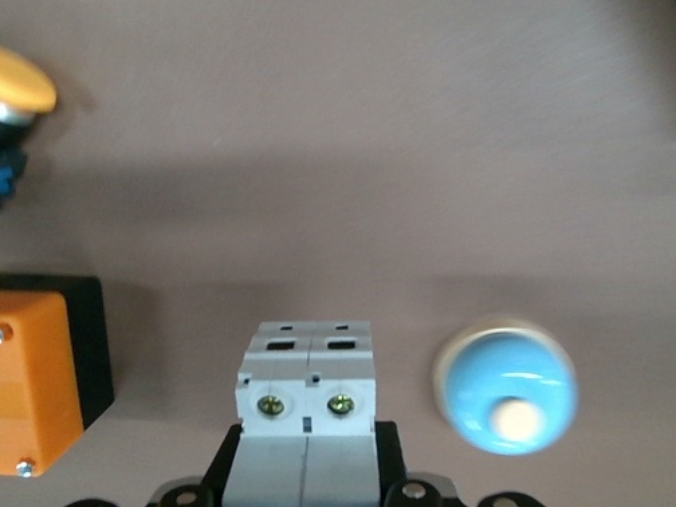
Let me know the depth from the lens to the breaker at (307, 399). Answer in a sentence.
In this image, the depth of the breaker at (307, 399) is roughly 13.9 centimeters.
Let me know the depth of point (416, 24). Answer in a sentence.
In this image, the depth of point (416, 24) is roughly 22.9 centimeters.
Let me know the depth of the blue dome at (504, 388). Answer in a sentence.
In this image, the depth of the blue dome at (504, 388) is roughly 22.6 centimeters.
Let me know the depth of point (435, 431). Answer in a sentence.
In this image, the depth of point (435, 431) is roughly 27.6 centimeters.
